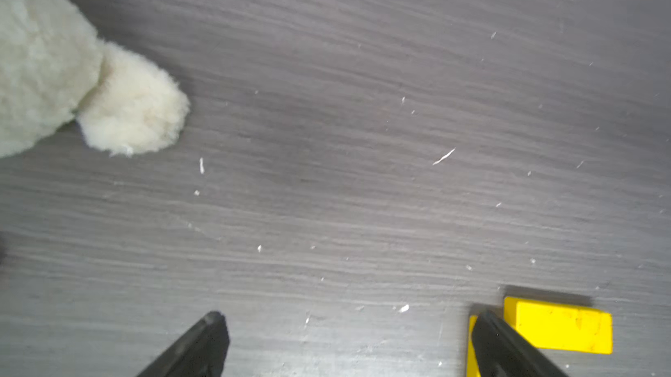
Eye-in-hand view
In this image, is the white plush toy less than 9 cm from the tips of the fingers? Yes or no?
No
What's the approach distance from the fingertips to the yellow building block seen at (563, 327)? Reply in plain English.
That'd be 7.7 cm.
Is the yellow building block seen at (563, 327) left or right of the robot hand? Reply in plain English.
right
